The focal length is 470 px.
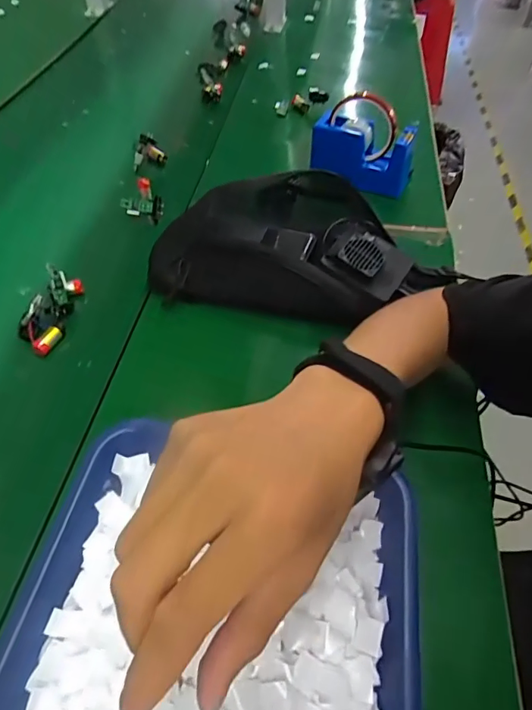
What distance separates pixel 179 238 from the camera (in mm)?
506

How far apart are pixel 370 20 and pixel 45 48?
79.7 cm

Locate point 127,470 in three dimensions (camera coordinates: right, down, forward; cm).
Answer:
(-11.2, 9.4, 38.3)

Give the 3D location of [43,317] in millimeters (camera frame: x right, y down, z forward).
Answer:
(-235, -40, 493)

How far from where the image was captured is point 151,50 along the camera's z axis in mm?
993

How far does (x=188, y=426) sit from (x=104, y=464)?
0.205 metres

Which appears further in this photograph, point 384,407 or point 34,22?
point 34,22

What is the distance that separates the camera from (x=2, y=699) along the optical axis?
0.287 metres

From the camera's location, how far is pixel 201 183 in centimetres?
85.7

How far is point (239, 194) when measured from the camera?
1.846ft

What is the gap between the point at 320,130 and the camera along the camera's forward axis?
62.1cm

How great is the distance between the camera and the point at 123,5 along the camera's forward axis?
106.1 cm

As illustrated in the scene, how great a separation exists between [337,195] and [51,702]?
529 mm

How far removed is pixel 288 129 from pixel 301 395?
674 mm

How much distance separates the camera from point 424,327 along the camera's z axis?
353mm

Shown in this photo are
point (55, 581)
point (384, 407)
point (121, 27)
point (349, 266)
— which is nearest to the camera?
point (384, 407)

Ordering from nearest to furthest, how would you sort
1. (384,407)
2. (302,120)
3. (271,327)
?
(384,407) → (271,327) → (302,120)

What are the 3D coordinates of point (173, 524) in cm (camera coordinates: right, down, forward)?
(-3.3, 6.0, 16.8)

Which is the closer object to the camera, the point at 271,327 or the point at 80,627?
the point at 80,627

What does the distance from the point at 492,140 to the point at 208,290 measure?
2.349m

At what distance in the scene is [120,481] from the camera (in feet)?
1.244

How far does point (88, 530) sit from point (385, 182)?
0.549 meters

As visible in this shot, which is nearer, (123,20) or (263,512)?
(263,512)
